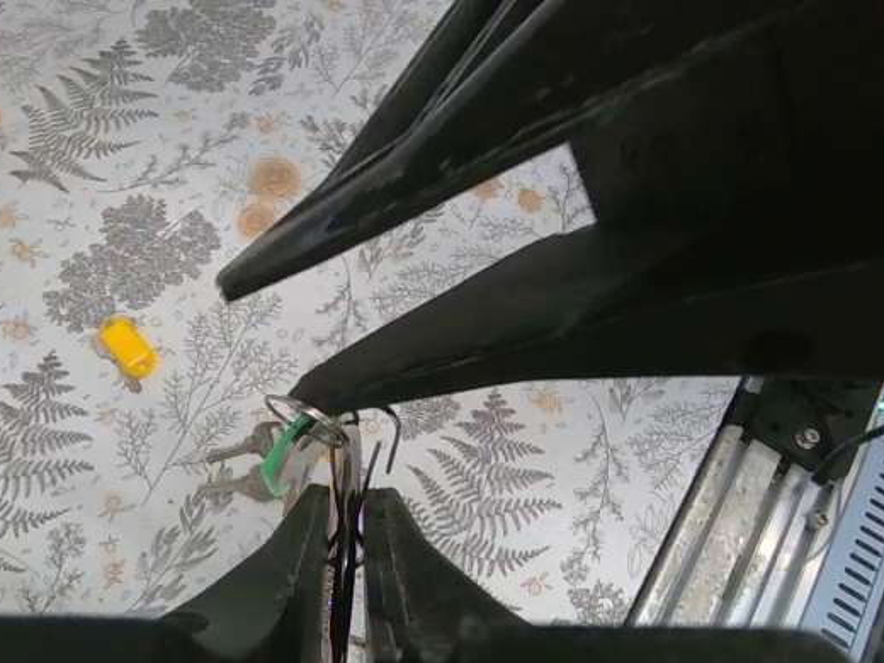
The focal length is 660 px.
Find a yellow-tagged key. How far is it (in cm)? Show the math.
Location: (119, 335)
Edge pixels: (108, 322), (148, 373)
Apparent size = √((148 − 108)² + (373 − 322)²) = 65 px
True size ≈ 4.5 cm
Distance from the camera = focal length × true size ÷ apparent size = 660 × 4.5 ÷ 65 = 45.7 cm
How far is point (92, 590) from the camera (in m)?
0.39
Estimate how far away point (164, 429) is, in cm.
42.8
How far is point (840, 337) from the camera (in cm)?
8.4
